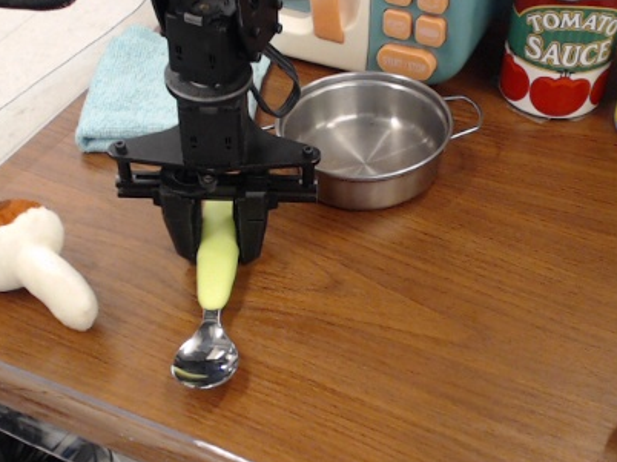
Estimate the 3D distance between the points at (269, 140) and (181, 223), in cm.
6.1
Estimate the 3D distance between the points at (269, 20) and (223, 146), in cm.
6.3
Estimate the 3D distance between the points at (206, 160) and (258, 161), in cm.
2.5
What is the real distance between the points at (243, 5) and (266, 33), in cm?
3.4
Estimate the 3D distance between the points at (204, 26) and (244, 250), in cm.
13.0
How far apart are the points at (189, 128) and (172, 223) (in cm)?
5.8
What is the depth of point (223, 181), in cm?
47.3
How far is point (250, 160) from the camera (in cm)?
45.7
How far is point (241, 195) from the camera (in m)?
0.466
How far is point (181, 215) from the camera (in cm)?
47.1
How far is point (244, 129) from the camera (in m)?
0.468
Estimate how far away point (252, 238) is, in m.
0.483
